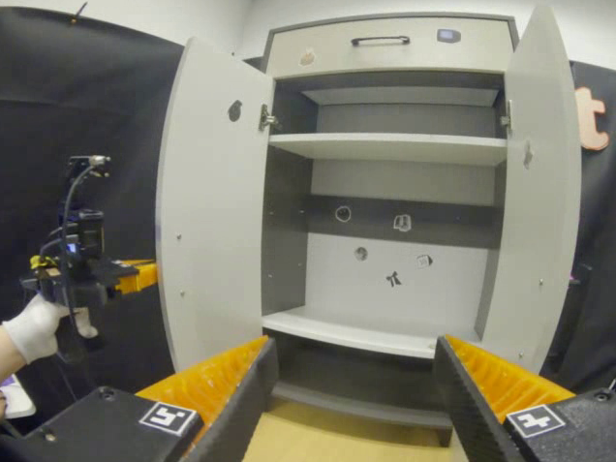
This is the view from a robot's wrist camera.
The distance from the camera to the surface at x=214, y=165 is 277 millimeters.
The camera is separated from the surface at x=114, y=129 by 435 millimeters.
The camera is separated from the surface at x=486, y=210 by 378 millimeters.
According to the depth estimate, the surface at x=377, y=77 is 285 millimeters from the camera.
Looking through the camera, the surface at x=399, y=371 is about 393 millimeters away.
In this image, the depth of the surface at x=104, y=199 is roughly 441 millimeters.
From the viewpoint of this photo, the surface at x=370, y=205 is 445 millimeters away.
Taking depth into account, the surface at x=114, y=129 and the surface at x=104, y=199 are 135 millimeters apart.
